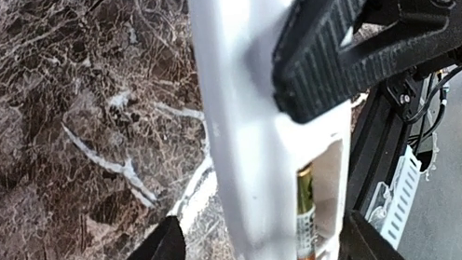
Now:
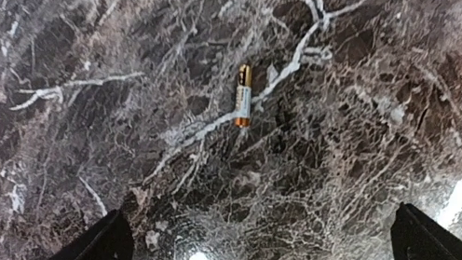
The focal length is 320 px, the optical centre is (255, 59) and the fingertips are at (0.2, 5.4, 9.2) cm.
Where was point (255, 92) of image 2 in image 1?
out of view
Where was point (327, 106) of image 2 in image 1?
out of view
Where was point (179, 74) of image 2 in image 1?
out of view
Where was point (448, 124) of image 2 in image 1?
[125, 18]
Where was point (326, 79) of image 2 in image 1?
out of view
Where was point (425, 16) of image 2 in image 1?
out of view
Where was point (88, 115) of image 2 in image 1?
out of view
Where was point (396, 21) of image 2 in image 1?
out of view
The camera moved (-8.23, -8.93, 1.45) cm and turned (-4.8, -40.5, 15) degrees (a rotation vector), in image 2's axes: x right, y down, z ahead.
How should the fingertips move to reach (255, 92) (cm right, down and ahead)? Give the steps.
In image 1: out of view, so can't triangulate
Estimated depth ≈ 23.1 cm
Right of the camera = (x − centre x) × depth ÷ focal length = (255 − 255) × 23.1 ÷ 320 = 0.0 cm
Down from the camera = (y − centre y) × depth ÷ focal length = (92 − 59) × 23.1 ÷ 320 = 2.4 cm
From the fingertips = (right, down, depth) − fingertips = (0.0, 2.4, 23.1) − (0.2, 5.4, 9.2) = (-0.2, -3.0, 13.9) cm
Between the fingers? no
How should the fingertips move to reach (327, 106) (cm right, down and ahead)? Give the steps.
In image 1: out of view, so can't triangulate
Estimated depth ≈ 21.9 cm
Right of the camera = (x − centre x) × depth ÷ focal length = (327 − 255) × 21.9 ÷ 320 = 4.9 cm
Down from the camera = (y − centre y) × depth ÷ focal length = (106 − 59) × 21.9 ÷ 320 = 3.2 cm
From the fingertips = (right, down, depth) − fingertips = (4.9, 3.2, 21.9) − (0.2, 5.4, 9.2) = (4.7, -2.2, 12.7) cm
Between the fingers? no
